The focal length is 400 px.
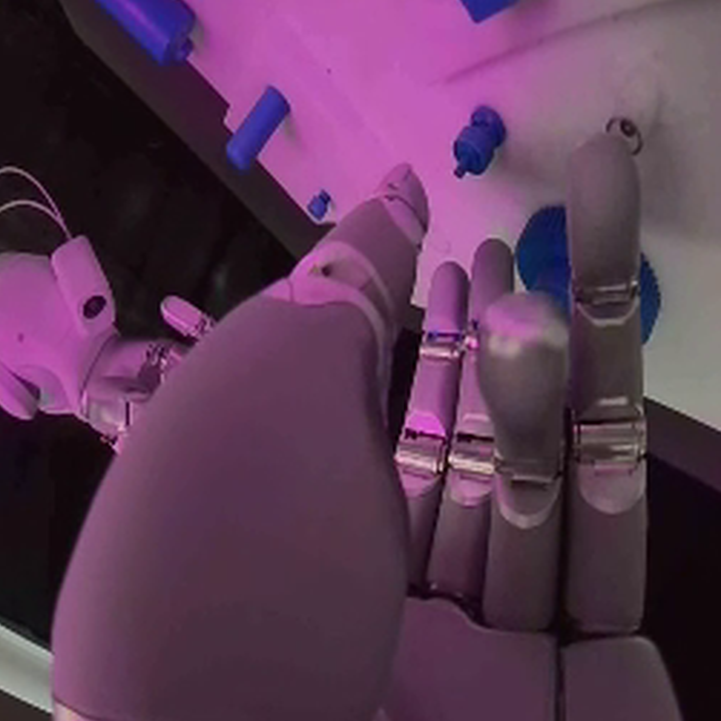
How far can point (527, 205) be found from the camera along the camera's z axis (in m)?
0.142

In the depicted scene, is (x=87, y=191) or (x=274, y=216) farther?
(x=87, y=191)

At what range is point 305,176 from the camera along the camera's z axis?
0.259 metres

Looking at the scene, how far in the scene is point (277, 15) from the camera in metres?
0.146

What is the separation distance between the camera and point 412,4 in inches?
3.87

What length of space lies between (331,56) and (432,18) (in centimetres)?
6.6

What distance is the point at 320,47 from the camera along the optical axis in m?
0.148

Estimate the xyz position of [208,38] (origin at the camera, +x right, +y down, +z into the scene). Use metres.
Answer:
(-0.094, -0.163, 0.203)

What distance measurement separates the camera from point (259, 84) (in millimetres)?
194

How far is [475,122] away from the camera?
0.121 meters

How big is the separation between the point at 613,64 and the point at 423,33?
58mm

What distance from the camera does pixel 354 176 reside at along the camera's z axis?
0.717 ft

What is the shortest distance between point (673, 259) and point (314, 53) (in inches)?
6.18

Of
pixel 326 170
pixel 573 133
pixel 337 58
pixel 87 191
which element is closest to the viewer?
pixel 573 133

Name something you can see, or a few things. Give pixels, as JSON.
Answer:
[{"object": "disc", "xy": [567, 268]}]

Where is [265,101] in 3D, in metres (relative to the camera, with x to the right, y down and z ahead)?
(-0.048, -0.106, 0.180)

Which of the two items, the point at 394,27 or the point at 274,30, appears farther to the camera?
the point at 274,30

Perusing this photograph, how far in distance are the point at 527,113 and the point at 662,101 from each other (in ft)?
0.145
